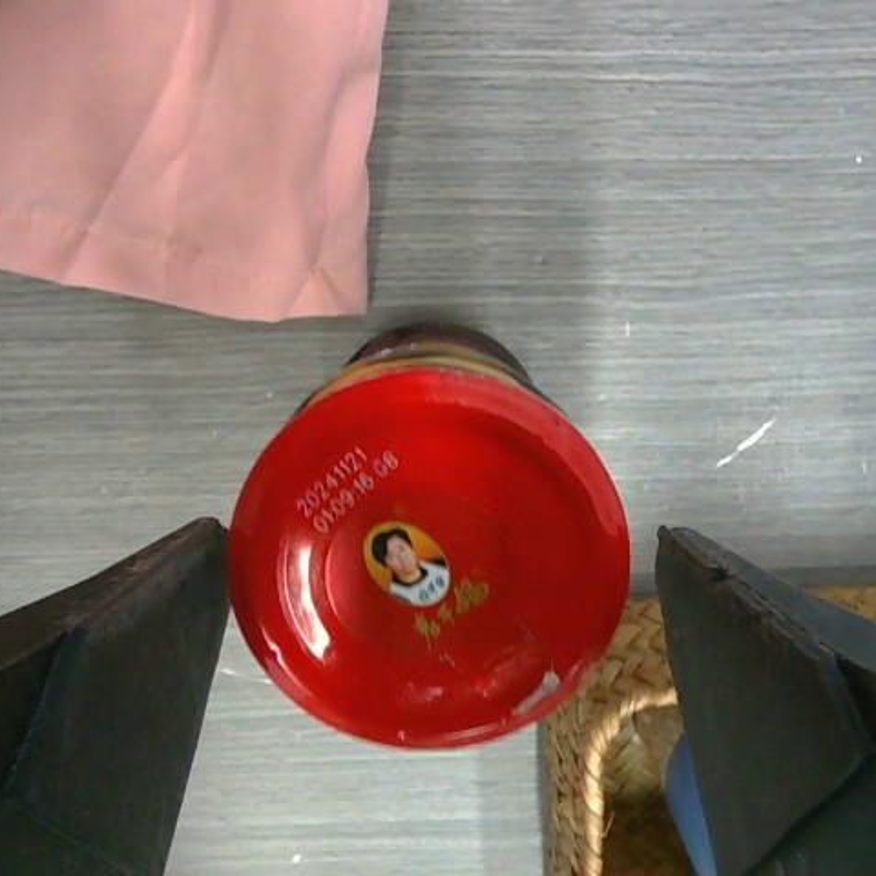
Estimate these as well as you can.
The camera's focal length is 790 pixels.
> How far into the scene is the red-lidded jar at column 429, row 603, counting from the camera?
That's 12.6 cm.
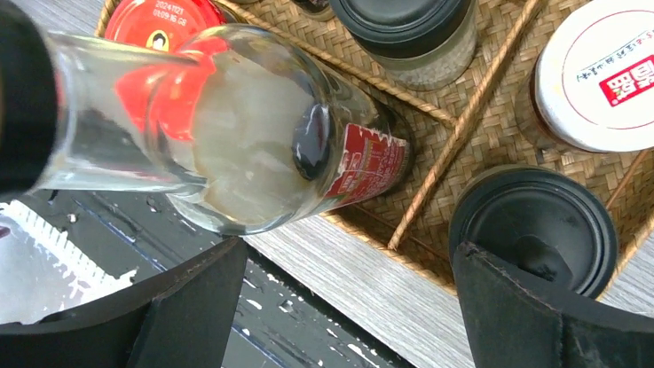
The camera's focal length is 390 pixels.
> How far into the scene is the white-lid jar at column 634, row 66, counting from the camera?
That's 14.4 cm.
